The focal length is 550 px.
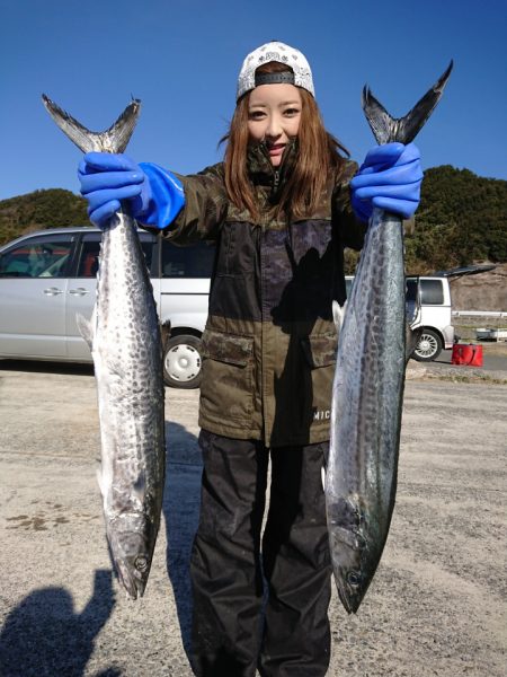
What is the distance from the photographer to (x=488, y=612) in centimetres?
277

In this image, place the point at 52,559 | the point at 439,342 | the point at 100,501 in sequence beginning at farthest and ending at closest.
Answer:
1. the point at 439,342
2. the point at 100,501
3. the point at 52,559

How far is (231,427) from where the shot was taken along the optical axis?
7.45 feet

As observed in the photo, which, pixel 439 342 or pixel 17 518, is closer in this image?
pixel 17 518

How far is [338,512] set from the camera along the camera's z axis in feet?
6.24

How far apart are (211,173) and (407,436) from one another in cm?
448

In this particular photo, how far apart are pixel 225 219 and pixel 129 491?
118cm

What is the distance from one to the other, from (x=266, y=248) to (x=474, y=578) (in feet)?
7.36

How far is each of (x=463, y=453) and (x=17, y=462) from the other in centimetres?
423

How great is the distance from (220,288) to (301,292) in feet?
1.17

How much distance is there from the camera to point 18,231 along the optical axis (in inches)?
1636

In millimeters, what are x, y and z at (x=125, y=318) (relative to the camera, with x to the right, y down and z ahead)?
(-484, -75, 2070)

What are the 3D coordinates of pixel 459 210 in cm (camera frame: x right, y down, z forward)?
(1757, -1093, 4678)

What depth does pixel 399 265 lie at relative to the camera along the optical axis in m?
1.94

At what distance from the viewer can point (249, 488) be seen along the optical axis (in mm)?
2332

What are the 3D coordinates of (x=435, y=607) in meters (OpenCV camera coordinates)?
(0.93, 1.38, 2.80)

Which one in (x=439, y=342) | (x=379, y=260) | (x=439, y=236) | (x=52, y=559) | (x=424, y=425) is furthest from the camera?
(x=439, y=236)

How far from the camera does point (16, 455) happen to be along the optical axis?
15.8 ft

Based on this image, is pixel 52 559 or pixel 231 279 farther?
pixel 52 559

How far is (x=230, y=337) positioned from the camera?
229cm

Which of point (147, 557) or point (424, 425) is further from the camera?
point (424, 425)

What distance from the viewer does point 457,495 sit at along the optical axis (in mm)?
4332

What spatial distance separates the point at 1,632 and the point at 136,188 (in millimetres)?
2074
